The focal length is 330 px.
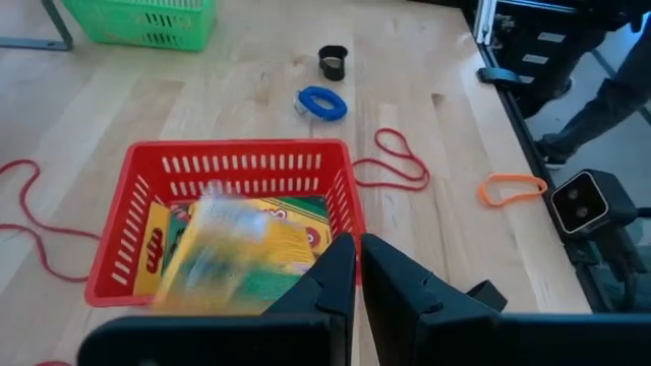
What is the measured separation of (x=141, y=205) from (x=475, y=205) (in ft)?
0.897

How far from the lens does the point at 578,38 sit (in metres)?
0.577

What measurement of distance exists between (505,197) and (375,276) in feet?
0.908

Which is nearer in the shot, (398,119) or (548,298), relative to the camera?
(548,298)

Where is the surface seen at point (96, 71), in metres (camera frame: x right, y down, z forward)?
(-0.248, -0.123, 0.348)

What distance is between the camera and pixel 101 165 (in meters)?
0.278

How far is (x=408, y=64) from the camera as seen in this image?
43.0 cm

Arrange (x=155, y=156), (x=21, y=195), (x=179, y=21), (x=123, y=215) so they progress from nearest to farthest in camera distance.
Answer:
1. (x=123, y=215)
2. (x=155, y=156)
3. (x=21, y=195)
4. (x=179, y=21)

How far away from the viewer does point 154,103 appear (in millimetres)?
330

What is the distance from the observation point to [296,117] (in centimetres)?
34.3

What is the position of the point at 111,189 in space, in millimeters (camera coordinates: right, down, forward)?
(-176, 3, 265)

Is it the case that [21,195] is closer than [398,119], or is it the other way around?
[21,195]

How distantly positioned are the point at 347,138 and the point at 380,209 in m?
0.088

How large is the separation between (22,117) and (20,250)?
14.5cm

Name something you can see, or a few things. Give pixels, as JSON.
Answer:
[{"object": "yellow green-labelled packet", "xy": [226, 253]}]

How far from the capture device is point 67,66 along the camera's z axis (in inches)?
13.67

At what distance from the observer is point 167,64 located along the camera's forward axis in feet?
1.210

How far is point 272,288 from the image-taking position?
0.628 feet
